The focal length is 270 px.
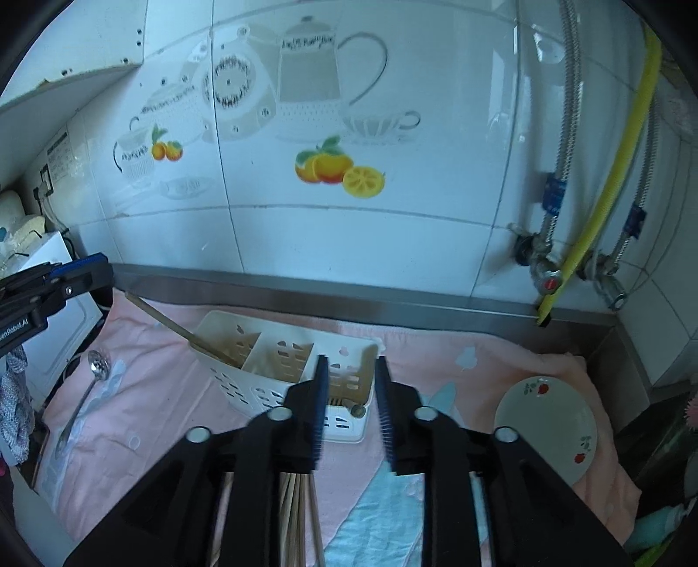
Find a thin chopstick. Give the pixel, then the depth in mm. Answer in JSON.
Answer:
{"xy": [175, 325], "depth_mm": 227}

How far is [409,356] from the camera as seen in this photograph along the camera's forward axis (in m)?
0.375

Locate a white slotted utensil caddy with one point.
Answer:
[262,371]

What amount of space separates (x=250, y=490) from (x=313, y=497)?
10.64 inches

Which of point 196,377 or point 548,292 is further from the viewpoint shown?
point 196,377

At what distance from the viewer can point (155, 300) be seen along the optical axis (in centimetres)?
43.0

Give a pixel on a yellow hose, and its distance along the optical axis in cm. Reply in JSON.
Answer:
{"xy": [567, 262], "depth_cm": 26.1}

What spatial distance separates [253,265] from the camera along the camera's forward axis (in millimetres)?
371

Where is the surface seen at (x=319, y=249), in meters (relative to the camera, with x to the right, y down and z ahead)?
(-0.037, -0.060, 0.337)

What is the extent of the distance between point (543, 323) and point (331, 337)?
0.308 m

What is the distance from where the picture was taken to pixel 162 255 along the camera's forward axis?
38.7 centimetres

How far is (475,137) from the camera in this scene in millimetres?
214

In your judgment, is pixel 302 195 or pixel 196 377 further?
pixel 196 377

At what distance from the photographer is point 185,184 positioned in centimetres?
29.5

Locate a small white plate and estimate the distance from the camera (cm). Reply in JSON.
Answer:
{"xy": [545, 428], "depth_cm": 27.7}

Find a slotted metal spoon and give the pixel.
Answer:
[98, 373]

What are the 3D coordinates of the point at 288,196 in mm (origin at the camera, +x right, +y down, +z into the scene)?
(-71, -118, 295)

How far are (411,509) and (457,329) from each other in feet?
0.804

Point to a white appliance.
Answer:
(74,317)

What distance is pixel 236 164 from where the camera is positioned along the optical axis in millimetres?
273

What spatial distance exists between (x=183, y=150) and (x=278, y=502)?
0.376 m

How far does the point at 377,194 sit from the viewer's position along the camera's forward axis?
27.7 centimetres
